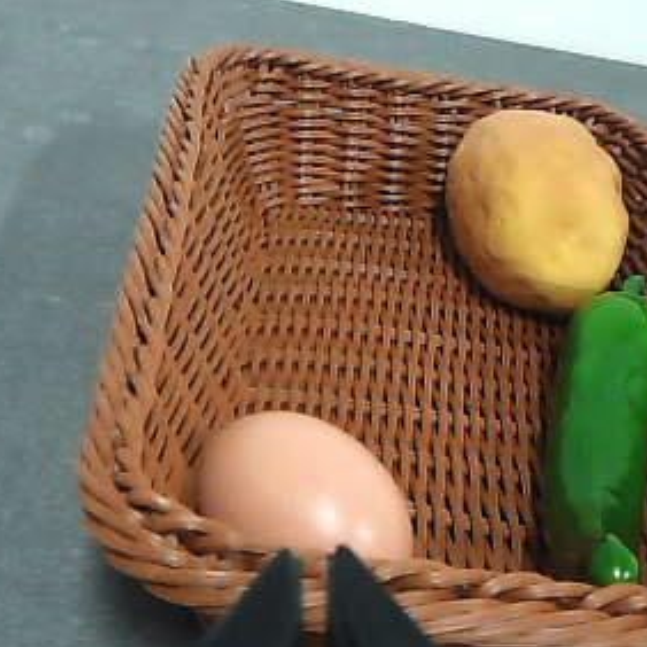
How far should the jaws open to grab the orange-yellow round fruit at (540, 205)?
6.6 cm

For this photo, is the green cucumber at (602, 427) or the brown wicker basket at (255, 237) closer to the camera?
The green cucumber

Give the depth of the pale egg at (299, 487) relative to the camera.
23.8 cm

